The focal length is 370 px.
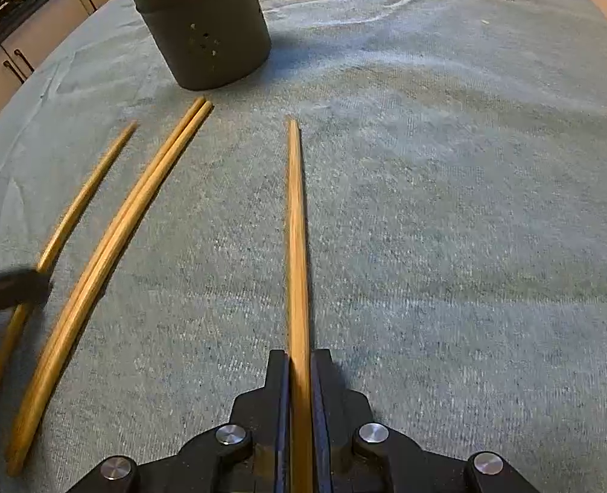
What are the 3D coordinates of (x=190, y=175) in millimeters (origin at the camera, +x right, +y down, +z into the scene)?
(-59, -37, 186)

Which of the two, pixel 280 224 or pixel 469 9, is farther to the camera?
pixel 469 9

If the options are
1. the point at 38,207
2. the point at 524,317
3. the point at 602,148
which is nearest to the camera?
the point at 524,317

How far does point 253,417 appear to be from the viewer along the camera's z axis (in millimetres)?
85

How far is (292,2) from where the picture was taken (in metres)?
0.275

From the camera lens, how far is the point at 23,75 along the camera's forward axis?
2.662ft

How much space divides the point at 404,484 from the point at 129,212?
17.3 centimetres

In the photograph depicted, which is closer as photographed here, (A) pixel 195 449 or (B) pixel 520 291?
(A) pixel 195 449

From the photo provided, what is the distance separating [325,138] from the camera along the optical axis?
0.586 ft

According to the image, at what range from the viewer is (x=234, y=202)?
0.556 feet

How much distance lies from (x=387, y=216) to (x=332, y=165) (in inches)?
1.50

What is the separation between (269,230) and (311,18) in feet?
0.651

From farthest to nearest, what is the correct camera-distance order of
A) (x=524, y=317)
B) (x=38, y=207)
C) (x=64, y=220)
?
(x=38, y=207) → (x=64, y=220) → (x=524, y=317)

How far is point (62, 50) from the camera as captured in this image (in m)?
0.394

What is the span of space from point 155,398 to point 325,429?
0.081 metres

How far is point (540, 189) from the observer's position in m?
0.141

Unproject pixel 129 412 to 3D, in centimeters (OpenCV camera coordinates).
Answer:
(-7.0, 6.7, 12.7)

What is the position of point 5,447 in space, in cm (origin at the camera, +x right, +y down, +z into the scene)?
(-15.6, 10.3, 12.4)

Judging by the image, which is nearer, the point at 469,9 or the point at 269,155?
the point at 269,155

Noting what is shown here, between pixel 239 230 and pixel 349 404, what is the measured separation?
9.4 cm

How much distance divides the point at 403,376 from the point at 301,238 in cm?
6.7

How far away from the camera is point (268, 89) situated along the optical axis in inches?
8.27

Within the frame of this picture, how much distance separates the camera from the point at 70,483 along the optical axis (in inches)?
4.45
